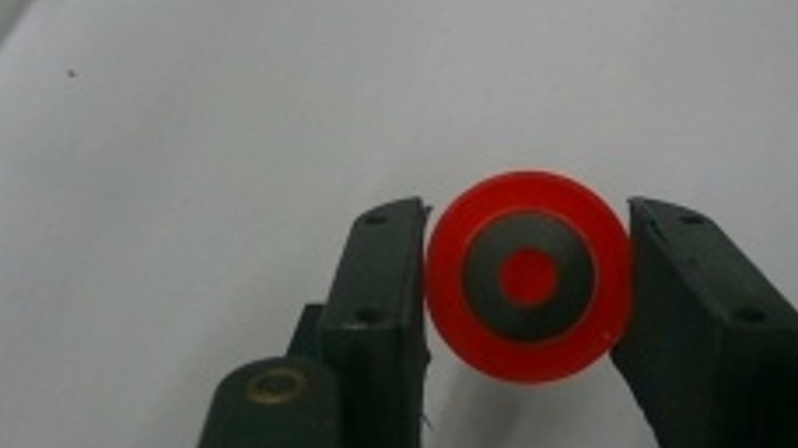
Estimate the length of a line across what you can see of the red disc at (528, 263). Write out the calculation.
Physical size ≈ 2.5 cm
Edges: (528, 173), (528, 379)
Size in the image = 379 - 173 = 206 px
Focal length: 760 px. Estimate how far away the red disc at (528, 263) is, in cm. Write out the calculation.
Distance = focal length * physical size / size in the image = 760 * 2.5 / 206 = 9.2 cm
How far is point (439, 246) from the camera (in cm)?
8.9
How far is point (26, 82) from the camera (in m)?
0.154
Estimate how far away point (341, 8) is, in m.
0.158
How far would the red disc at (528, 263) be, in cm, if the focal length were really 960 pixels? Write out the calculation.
Distance = focal length * physical size / size in the image = 960 * 2.5 / 206 = 11.7 cm
